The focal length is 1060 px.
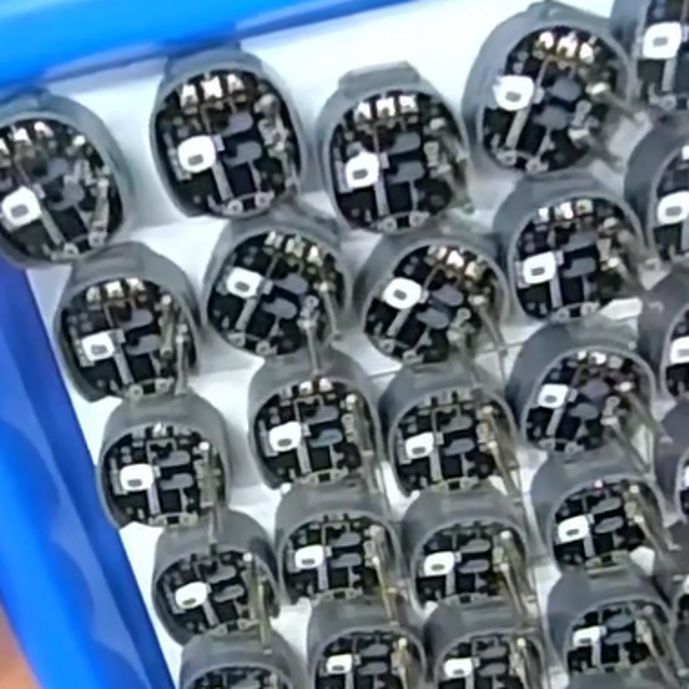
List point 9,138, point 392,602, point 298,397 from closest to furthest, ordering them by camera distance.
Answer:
point 9,138 → point 298,397 → point 392,602

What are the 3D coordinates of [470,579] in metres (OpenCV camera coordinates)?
(0.027, 0.051, 0.228)

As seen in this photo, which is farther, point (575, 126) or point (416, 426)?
point (416, 426)

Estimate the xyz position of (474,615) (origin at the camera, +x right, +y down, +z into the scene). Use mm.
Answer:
(29, 60, 232)

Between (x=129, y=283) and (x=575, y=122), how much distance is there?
0.278 feet

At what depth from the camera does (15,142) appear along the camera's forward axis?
0.181 meters

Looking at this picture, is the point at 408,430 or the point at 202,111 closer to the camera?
the point at 202,111

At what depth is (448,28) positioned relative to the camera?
19.3cm

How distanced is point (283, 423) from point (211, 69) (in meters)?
0.068

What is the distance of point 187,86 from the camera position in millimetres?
180

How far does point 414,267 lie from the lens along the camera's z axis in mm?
198

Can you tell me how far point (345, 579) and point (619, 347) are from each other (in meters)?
0.075

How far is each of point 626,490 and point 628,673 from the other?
5.1 cm

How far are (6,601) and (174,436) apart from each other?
0.044m

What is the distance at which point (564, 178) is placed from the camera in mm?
193

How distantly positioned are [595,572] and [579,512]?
0.017 meters

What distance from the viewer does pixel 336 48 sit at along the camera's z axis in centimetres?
19.3

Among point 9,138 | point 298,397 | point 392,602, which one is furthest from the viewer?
point 392,602

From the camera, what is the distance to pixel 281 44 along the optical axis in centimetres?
19.1

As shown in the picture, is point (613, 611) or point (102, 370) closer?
point (102, 370)

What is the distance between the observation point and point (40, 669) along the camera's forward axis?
210 mm

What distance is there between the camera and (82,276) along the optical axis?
190 millimetres

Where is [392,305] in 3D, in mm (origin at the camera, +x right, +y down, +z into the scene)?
(9, -7, 200)
